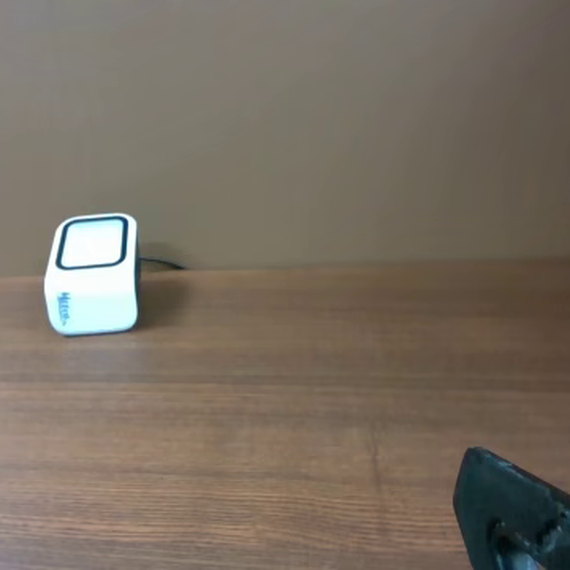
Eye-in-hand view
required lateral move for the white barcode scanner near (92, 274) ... left
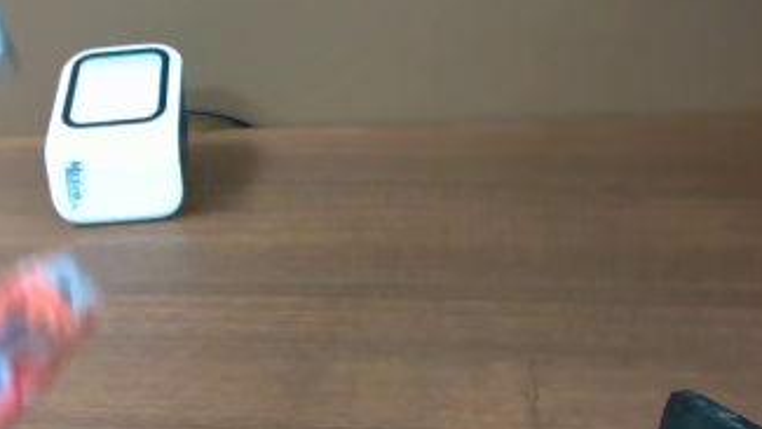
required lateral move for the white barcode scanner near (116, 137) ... left
